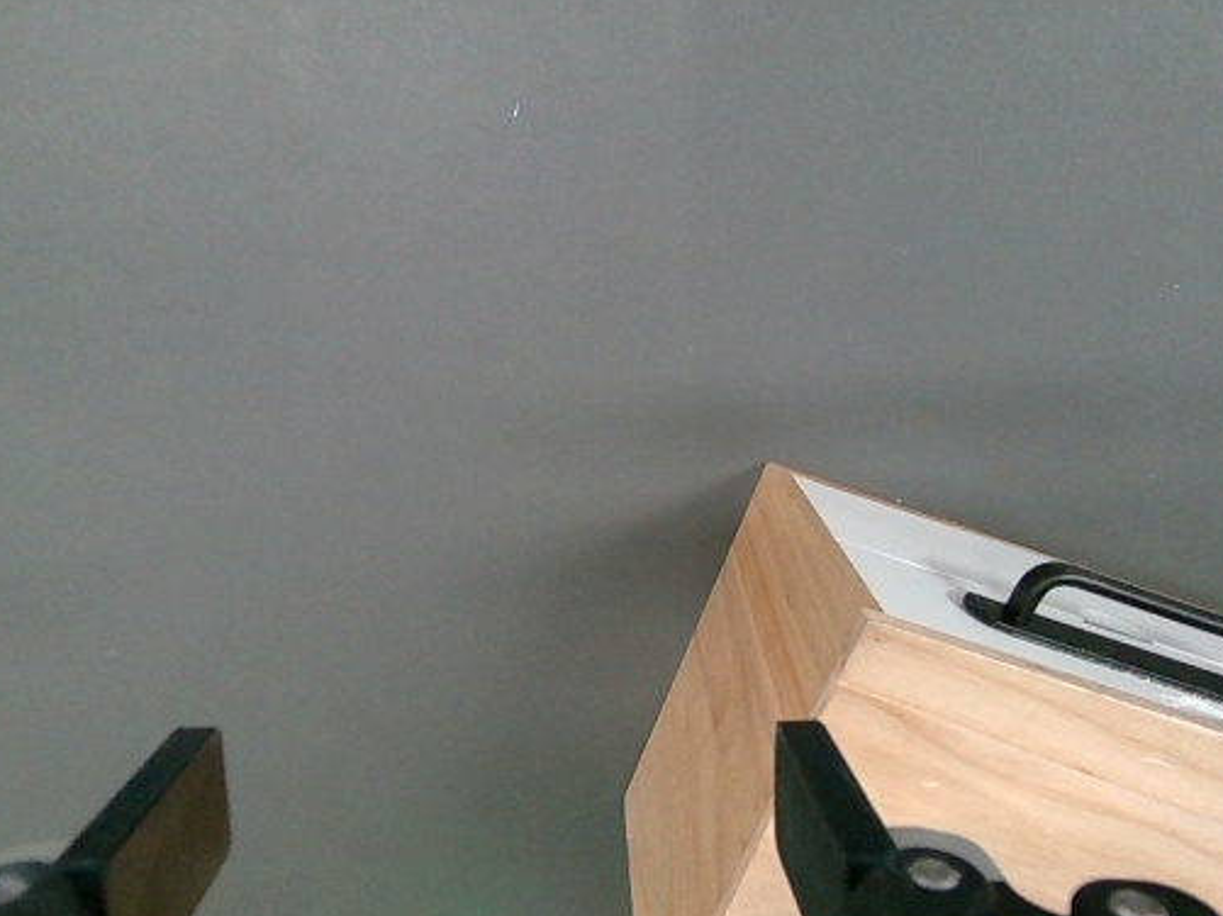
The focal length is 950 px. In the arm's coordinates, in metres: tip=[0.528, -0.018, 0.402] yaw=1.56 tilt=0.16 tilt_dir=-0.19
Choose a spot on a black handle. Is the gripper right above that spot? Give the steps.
Black handle: at (1019, 615)
Spot straight below the gripper: (564, 367)
Offset right in the image ≈ 0.207 m
Offset up in the image ≈ -0.088 m
Image right, in the arm's axes = (cos(yaw), sin(yaw)) = (cos(1.56), sin(1.56)) = (0.011, 1.000)
Image up, in the arm's axes = (-sin(yaw), cos(yaw)) = (-1.000, 0.011)
Move = offset right * image right + offset up * image up = 0.207 * (0.011, 1.000) + (-0.088) * (-1.000, 0.011) = (0.090, 0.206) m
New position = tip + move = (0.528, -0.018) + (0.090, 0.206) = (0.618, 0.188) m
Distance to move = sqrt(0.090^2 + 0.206^2) = 0.225 m
Lined up (within 0.02 m)? 0.225 >= 0.02, so no
